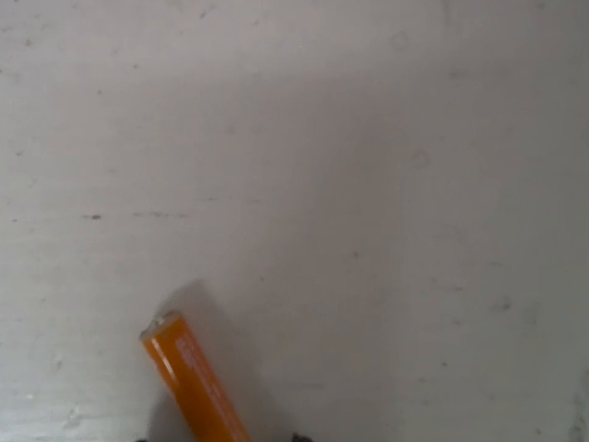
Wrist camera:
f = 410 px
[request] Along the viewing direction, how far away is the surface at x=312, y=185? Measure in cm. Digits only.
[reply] 9.2
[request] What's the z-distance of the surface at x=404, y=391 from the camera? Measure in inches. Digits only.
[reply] 3.9
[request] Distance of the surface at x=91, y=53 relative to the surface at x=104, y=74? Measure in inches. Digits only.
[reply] 0.2
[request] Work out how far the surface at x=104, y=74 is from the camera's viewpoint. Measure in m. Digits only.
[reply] 0.083
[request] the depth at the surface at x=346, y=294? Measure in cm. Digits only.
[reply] 9.6
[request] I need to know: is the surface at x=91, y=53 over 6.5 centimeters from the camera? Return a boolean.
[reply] true
